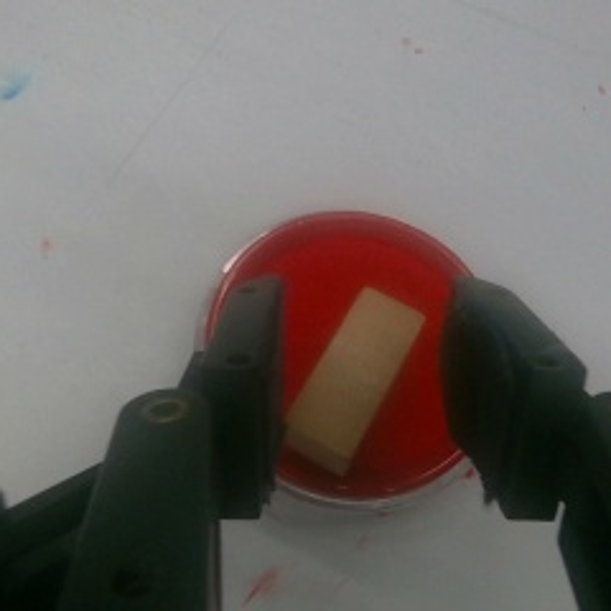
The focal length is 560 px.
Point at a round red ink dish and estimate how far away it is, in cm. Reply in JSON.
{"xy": [337, 253], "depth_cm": 15.0}
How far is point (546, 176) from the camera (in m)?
0.186
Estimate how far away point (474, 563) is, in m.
0.136
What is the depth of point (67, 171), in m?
0.167
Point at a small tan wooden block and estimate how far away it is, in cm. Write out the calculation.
Location: (329, 400)
Edges: (309, 457), (392, 299)
Apparent span = sqrt((392 - 309)**2 + (457 - 299)**2) = 178 px
Real span ~ 4.0 cm
Depth = focal length * real span / apparent span = 560 * 4.0 / 178 = 12.6 cm
